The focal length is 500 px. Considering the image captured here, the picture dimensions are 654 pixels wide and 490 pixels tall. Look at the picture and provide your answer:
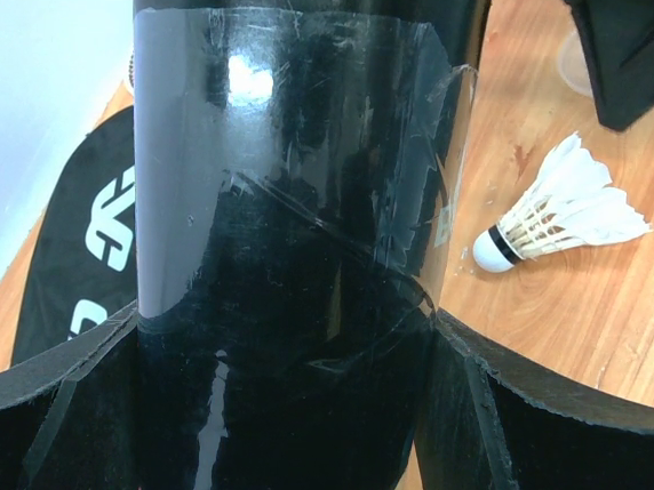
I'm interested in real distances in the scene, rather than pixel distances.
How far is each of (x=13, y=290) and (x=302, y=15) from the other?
1.956 ft

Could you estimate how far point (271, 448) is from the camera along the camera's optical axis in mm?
91

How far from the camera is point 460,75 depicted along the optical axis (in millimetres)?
88

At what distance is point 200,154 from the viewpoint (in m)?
0.08

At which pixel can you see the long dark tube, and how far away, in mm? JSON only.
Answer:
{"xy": [297, 194], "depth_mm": 81}

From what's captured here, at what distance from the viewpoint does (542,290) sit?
0.30 metres

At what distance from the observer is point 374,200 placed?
0.08 meters

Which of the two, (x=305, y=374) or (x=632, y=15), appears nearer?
(x=305, y=374)

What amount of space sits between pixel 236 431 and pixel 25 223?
61.1cm

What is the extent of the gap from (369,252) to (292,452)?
40 mm

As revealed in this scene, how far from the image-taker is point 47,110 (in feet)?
1.88

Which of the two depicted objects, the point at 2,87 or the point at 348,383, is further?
the point at 2,87

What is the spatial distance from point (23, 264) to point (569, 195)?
565mm

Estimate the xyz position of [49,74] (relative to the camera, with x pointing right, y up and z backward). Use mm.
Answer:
(-332, 205, -564)

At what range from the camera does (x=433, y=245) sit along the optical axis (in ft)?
0.32

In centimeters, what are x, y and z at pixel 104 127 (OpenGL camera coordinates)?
(-25.1, 13.3, -53.9)

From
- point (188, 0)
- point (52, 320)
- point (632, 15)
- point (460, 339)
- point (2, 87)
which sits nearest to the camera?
point (188, 0)

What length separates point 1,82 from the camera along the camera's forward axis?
1.725 feet
